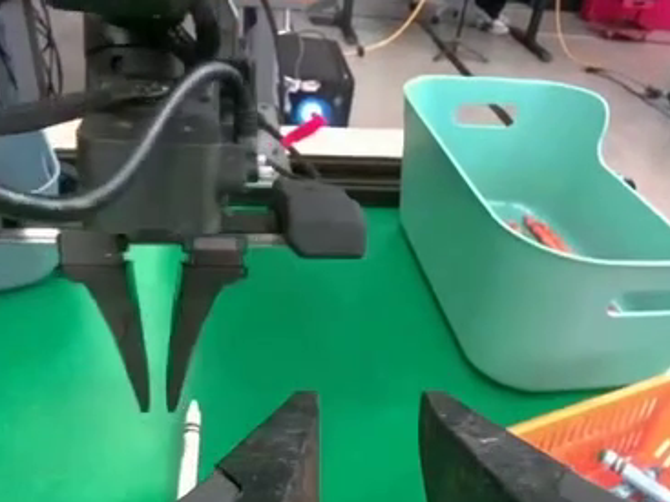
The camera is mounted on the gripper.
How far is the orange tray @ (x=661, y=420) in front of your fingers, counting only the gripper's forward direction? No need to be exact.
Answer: 21 cm
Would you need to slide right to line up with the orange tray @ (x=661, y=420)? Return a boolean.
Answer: True
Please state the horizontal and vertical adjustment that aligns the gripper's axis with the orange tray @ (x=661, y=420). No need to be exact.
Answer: Right by 18 cm and down by 12 cm
